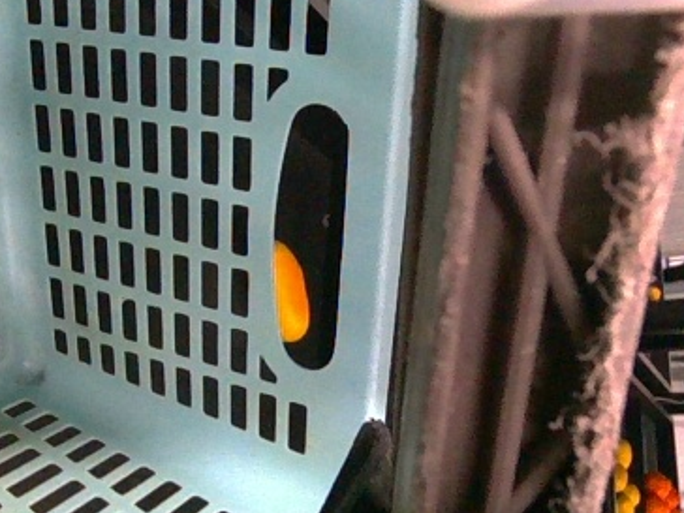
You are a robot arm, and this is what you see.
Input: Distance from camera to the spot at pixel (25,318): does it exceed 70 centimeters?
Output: No
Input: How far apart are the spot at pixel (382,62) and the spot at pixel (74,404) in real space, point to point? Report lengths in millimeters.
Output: 235 millimeters
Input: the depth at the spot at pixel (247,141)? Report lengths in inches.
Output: 10.7 inches
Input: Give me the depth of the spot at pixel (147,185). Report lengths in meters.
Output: 0.302 meters
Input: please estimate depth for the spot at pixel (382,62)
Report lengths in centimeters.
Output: 22.6 centimeters
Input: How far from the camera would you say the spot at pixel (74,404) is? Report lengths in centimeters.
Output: 36.2 centimeters
